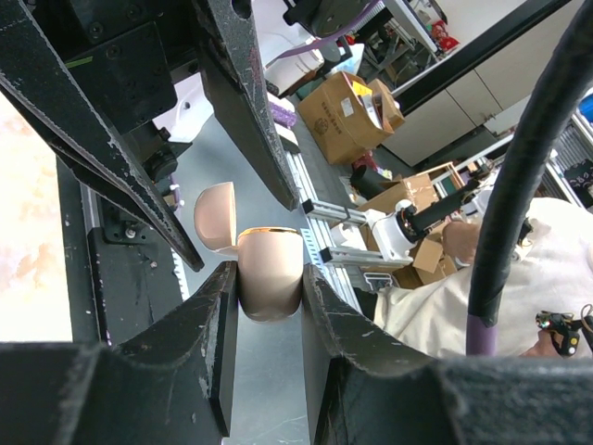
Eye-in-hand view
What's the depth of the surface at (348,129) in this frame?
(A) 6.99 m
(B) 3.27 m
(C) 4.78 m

(B) 3.27 m

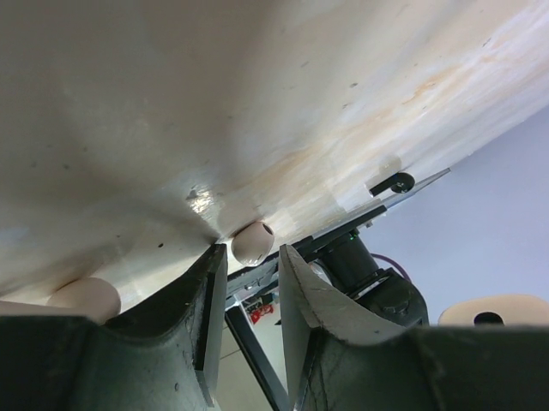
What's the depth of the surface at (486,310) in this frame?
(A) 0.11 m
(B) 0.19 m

(B) 0.19 m

